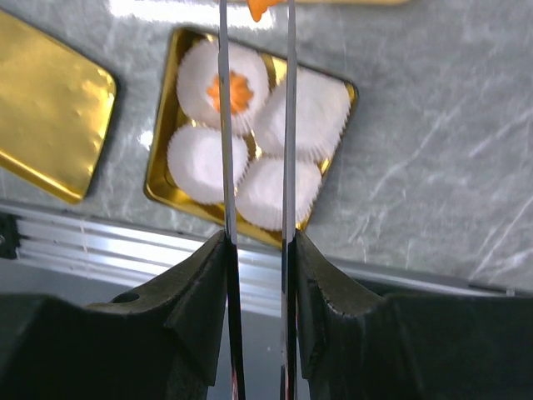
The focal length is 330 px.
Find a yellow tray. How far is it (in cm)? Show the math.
Location: (56, 93)
Opposite edges: (57, 42), (57, 196)
Apparent size = 196 − 42 = 154 px
Physical size ≈ 17.9 cm
Depth = focal length × physical size ÷ apparent size = 330 × 17.9 ÷ 154 = 38.4 cm
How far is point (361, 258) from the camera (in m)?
0.379
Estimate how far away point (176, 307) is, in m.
0.070
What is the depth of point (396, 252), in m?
0.370
